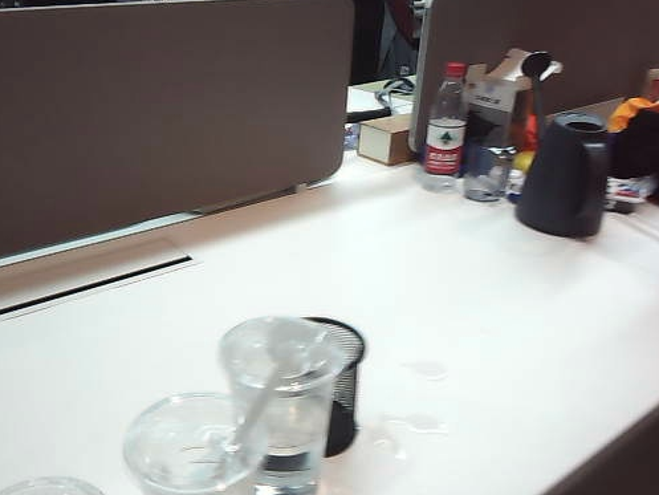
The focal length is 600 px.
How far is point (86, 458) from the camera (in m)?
0.55
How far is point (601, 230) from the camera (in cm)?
101.8
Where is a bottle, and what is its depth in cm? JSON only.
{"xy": [448, 117], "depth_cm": 113.6}
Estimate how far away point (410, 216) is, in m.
1.07
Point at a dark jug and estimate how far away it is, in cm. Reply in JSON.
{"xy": [562, 197], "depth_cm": 96.7}
